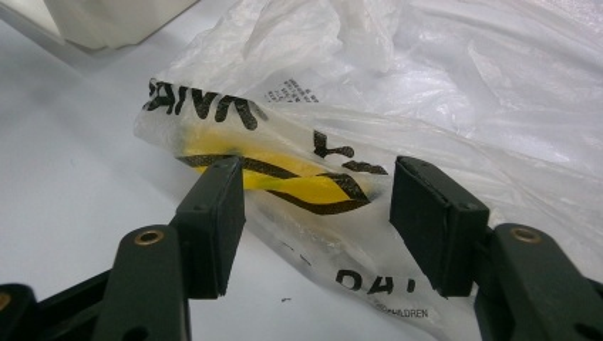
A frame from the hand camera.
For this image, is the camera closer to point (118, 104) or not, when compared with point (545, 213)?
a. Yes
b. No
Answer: b
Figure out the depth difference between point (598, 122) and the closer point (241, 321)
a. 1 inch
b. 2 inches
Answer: a
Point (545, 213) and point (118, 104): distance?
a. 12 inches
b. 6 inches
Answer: a
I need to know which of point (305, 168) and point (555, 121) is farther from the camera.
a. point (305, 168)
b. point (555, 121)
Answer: b
